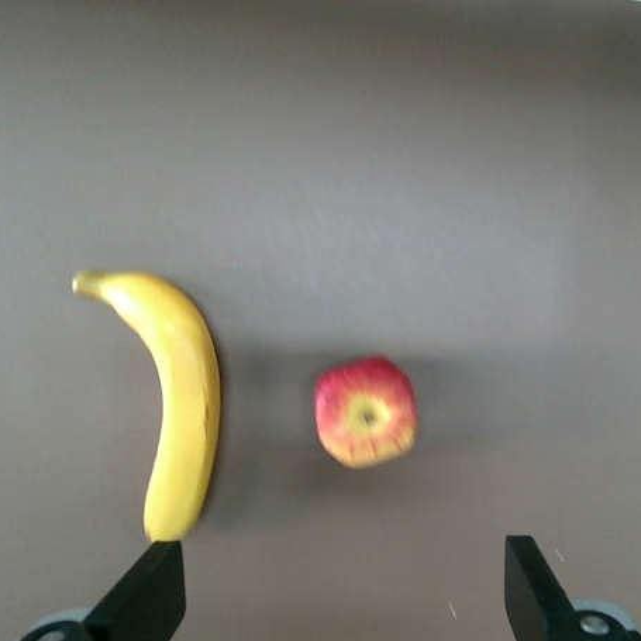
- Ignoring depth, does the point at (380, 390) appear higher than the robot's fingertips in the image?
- yes
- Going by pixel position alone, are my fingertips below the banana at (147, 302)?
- yes
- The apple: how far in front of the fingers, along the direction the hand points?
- 17.4cm
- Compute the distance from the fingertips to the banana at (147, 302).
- 25.3cm
